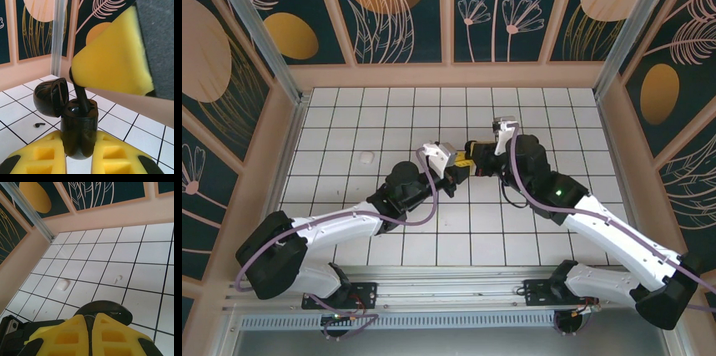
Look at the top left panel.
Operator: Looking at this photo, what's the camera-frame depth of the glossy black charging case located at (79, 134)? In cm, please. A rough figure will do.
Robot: 8 cm
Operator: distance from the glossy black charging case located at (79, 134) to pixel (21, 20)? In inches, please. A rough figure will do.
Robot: 25 in
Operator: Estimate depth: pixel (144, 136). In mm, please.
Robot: 487 mm
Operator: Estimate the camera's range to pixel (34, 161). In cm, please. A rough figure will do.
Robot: 6 cm
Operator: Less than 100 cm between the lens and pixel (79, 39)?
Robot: yes
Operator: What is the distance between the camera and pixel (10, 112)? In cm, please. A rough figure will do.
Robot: 47 cm
